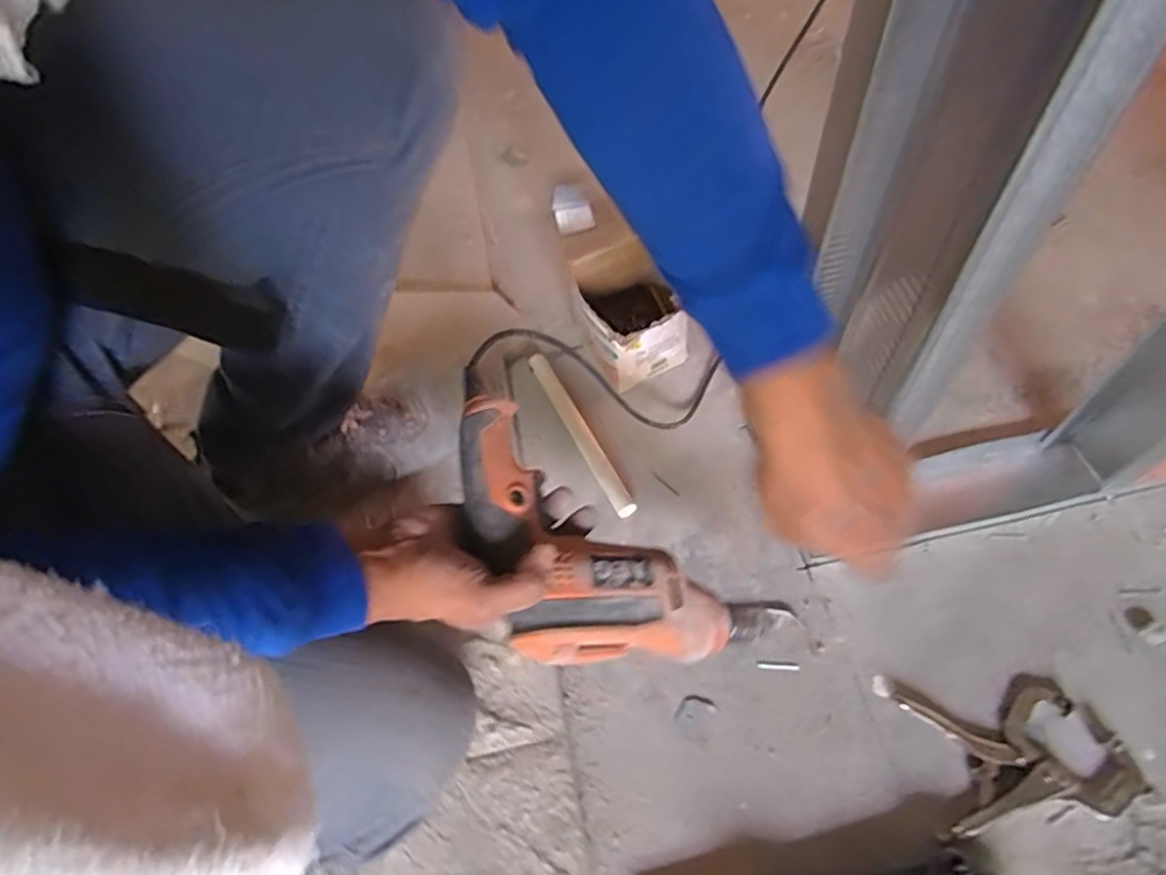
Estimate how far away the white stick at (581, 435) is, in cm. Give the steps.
Edges: (531, 355), (631, 515)
True size ≈ 20.6 cm
Size in the image = √((631 − 531)² + (515 − 355)²) = 189 px
Focal length ≈ 640 px
Depth = focal length × true size ÷ size in the image = 640 × 20.6 ÷ 189 = 69.8 cm
